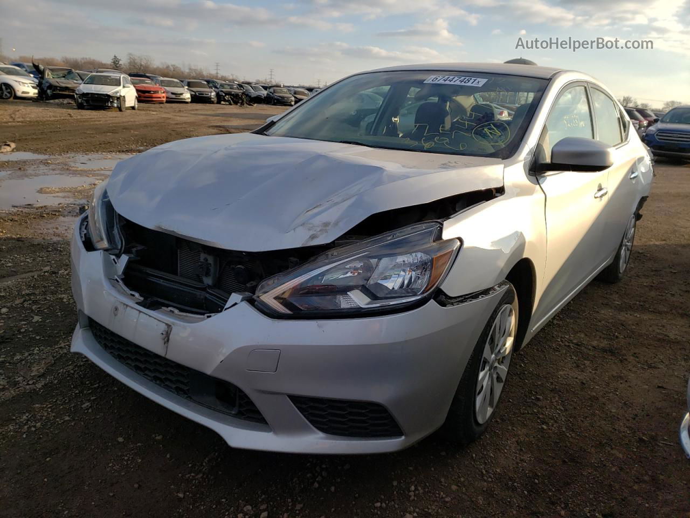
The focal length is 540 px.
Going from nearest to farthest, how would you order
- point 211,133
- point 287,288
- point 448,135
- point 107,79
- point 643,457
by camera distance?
point 287,288, point 643,457, point 448,135, point 211,133, point 107,79

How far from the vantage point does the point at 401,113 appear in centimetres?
320

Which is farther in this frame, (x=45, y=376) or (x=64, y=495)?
(x=45, y=376)

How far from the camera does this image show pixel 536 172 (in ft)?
8.54

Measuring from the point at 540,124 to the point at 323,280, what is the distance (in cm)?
161

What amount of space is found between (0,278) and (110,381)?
69.4 inches

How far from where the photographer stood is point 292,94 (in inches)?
1704

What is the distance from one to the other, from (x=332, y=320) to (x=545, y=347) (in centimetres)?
212

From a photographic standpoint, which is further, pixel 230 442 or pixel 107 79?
pixel 107 79

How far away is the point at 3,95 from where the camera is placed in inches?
910

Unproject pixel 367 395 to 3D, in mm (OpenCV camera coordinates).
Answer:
(74, 454, 1796)

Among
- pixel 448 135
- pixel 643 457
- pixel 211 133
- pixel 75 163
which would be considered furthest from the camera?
pixel 211 133

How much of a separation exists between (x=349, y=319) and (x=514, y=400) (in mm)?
1430

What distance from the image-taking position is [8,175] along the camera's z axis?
7883mm

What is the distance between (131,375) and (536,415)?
187 centimetres

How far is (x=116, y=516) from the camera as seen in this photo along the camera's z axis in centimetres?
187

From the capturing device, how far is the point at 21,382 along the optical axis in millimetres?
2588

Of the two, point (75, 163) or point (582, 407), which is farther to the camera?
point (75, 163)

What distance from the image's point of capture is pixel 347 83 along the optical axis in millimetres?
3707

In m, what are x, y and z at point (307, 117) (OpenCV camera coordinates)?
(-0.24, -0.90, 3.42)

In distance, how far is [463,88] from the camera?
122 inches

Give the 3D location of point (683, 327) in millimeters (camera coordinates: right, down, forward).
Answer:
(2383, 484, 3812)

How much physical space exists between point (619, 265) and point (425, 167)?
303 cm
